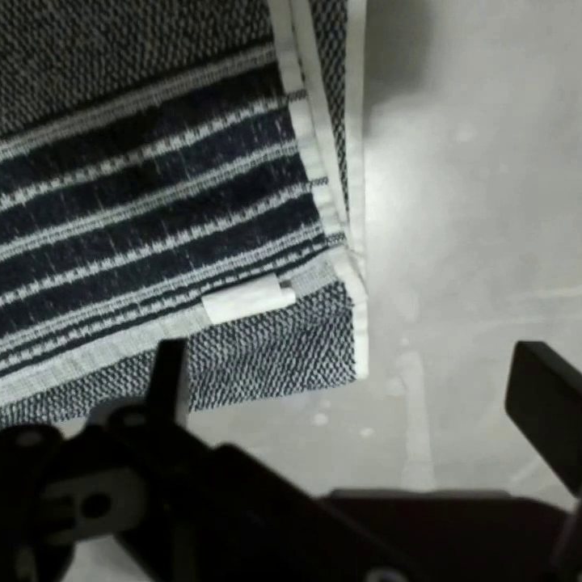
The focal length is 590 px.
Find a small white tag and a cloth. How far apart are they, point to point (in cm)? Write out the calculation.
Small white tag: pixel (246, 299), depth ≈ 26.0 cm
Cloth: pixel (62, 105), depth ≈ 23.5 cm
Offset across the image ≈ 10.6 cm
Depth offset = 26.0 − 23.5 = 2.5 cm
Distance = √(offset across the image² + depth offset²) = √(10.6² + 2.5²) = 10.9 cm
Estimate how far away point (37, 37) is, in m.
0.226
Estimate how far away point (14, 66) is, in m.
0.231
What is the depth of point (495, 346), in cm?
31.7
